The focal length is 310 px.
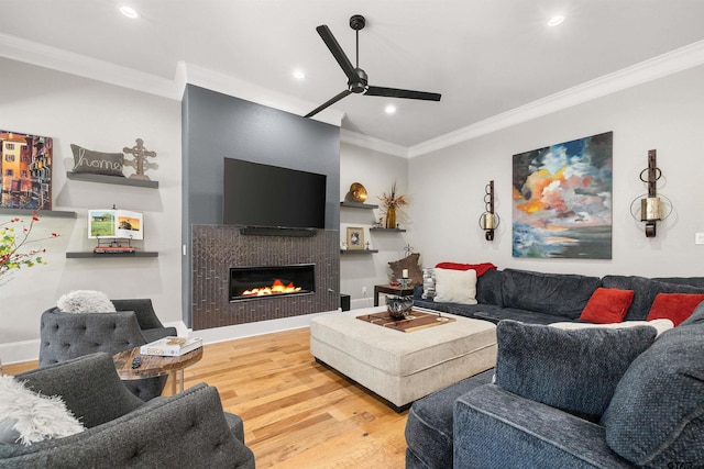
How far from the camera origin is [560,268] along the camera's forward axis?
385 centimetres

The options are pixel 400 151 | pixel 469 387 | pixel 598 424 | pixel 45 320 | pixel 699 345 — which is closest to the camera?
pixel 699 345

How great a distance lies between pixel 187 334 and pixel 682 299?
4.54 metres

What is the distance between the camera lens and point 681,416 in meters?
0.70

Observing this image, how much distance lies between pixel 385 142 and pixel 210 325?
4068 mm

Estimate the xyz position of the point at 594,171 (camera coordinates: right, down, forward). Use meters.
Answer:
(2.76, -0.71, 3.56)

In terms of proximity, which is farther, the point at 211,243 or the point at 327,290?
the point at 327,290

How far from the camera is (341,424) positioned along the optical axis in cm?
200

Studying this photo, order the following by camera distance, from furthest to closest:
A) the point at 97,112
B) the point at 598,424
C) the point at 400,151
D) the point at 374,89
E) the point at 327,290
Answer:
1. the point at 400,151
2. the point at 327,290
3. the point at 97,112
4. the point at 374,89
5. the point at 598,424

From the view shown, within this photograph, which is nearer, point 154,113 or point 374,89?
point 374,89

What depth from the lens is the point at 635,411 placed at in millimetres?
761

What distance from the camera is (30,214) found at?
3.02 m

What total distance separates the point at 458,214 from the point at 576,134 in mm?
1873

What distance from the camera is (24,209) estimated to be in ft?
9.70

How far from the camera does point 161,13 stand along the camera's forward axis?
103 inches

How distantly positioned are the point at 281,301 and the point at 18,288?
2.54 m

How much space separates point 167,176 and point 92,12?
1.61 meters

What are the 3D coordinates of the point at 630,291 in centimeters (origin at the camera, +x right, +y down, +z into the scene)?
(253, 52, 284)

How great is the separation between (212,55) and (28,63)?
1759 mm

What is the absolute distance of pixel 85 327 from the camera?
187 centimetres

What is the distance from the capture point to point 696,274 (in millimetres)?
2938

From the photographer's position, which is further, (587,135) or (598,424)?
(587,135)

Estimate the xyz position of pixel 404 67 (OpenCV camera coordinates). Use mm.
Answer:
(560, -1791, 3354)
